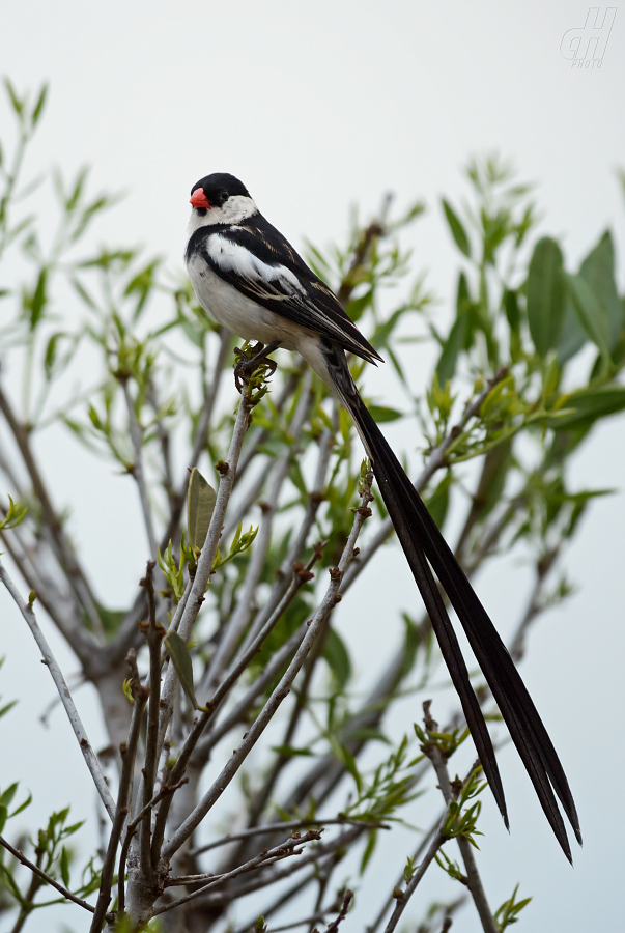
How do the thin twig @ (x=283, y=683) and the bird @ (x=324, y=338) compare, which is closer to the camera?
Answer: the thin twig
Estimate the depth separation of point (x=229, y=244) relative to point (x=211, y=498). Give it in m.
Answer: 0.123 m
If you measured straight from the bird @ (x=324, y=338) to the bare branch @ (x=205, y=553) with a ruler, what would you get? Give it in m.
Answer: 0.168 m
